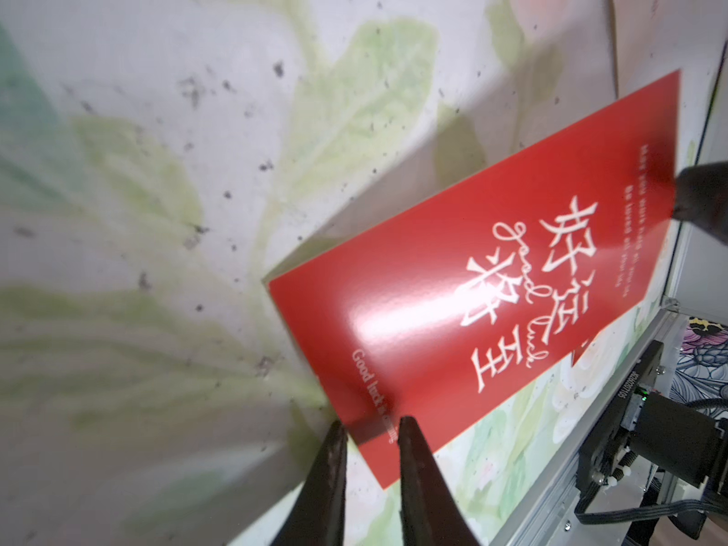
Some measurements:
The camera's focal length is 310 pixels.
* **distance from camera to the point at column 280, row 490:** 9.1 cm
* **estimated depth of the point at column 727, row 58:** 25.9 cm
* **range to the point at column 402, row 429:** 8.8 cm
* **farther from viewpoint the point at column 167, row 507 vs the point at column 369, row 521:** the point at column 369, row 521
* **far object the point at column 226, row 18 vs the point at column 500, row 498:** the point at column 500, row 498
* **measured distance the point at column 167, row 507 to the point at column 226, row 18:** 9.8 cm
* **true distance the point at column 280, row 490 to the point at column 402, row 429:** 3.9 cm
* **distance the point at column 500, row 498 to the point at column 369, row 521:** 11.7 cm
